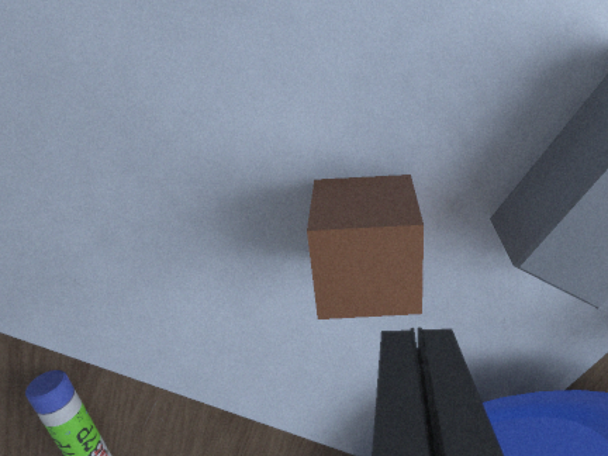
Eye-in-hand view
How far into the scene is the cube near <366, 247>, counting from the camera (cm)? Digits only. 15.8
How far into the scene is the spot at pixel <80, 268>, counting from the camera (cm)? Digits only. 22.1
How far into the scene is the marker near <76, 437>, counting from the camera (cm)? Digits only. 26.1
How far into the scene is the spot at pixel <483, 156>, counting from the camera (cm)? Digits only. 17.7
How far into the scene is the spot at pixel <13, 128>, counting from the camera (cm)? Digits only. 18.9
